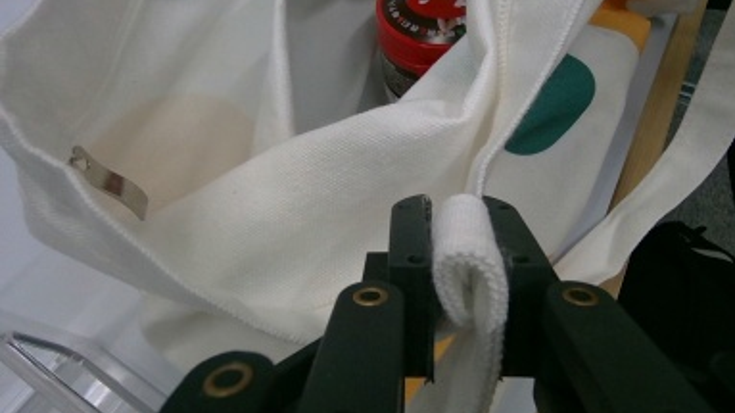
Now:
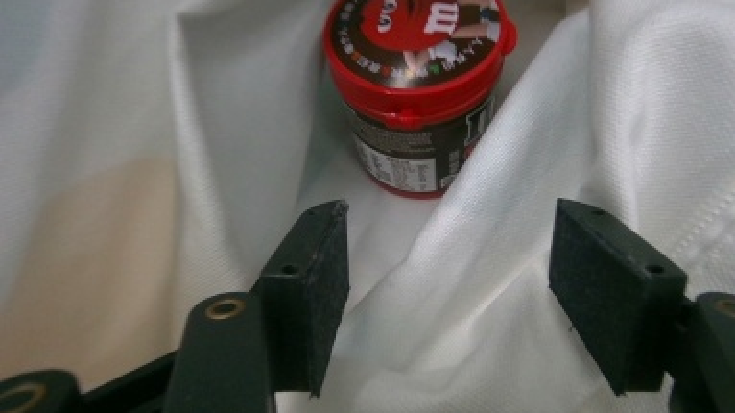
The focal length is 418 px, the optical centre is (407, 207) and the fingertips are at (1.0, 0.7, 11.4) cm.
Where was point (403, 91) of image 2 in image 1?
[435, 45]
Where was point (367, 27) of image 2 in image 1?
[410, 1]
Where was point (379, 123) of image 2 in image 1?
[411, 74]
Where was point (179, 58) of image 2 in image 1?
[281, 10]
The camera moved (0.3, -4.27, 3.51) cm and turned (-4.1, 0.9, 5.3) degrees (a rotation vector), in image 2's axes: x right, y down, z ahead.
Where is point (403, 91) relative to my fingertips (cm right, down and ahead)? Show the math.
Same point in image 1: (435, 45)
Lens distortion: small
Without the rotation = (435, 45) rotated by (4.1, -0.9, -5.3) degrees = (412, 8)
Parallax in y = 8 - 91 = -83 px
Pixels from centre = 8 - 207 = -199 px
Depth = (focal length * move down - pixels from centre * move ahead) / parallax = (418 * (-4.27) - (-199) * 3.51) / (-83) = (-1784.86 - (-698.49)) / (-83) = -1086.37 / (-83) = 13.1 cm
Right of the camera = (x - centre x) * depth / focal length = (403 - 407) * 13.1 / 418 = -0.1 cm
Down from the camera = (y - centre y) * depth / focal length = (91 - 207) * 13.1 / 418 = -3.6 cm
From the fingertips = (right, down, depth) - fingertips = (-0.1, -3.6, 13.1) - (1.0, 0.7, 11.4) = (-1.1, -4.3, 1.7) cm
Between the fingers? no
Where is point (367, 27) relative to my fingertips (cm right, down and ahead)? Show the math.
Same point in image 1: (410, 1)
Lens distortion: small
Without the rotation = (410, 1) rotated by (4.1, -0.9, -5.3) degrees = (382, -37)
Parallax in y = -37 - 27 = -64 px
Pixels from centre = -37 - 207 = -244 px
Depth = (focal length * move down - pixels from centre * move ahead) / parallax = (418 * (-4.27) - (-244) * 3.51) / (-64) = (-1784.86 - (-856.44)) / (-64) = -928.42 / (-64) = 14.5 cm
Right of the camera = (x - centre x) * depth / focal length = (367 - 407) * 14.5 / 418 = -1.4 cm
Down from the camera = (y - centre y) * depth / focal length = (27 - 207) * 14.5 / 418 = -6.2 cm
From the fingertips = (right, down, depth) - fingertips = (-1.4, -6.2, 14.5) - (1.0, 0.7, 11.4) = (-2.4, -6.9, 3.1) cm
Between the fingers? no
